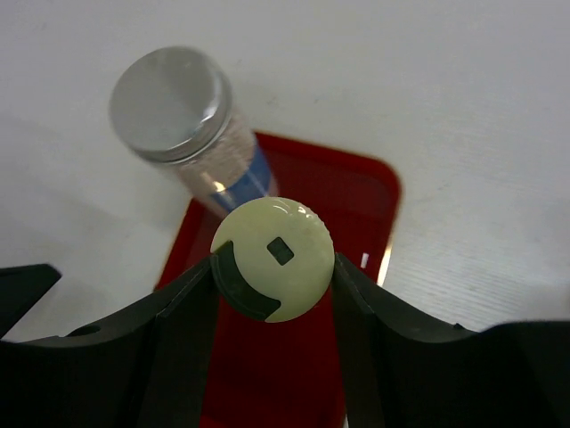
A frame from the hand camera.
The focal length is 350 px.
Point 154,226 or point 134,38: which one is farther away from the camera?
point 134,38

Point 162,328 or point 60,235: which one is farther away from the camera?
point 60,235

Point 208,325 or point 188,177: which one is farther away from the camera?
point 188,177

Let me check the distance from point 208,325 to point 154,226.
21.7 cm

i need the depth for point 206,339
11.8 cm

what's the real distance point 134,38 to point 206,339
37.9 cm

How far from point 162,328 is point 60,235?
30.8 cm

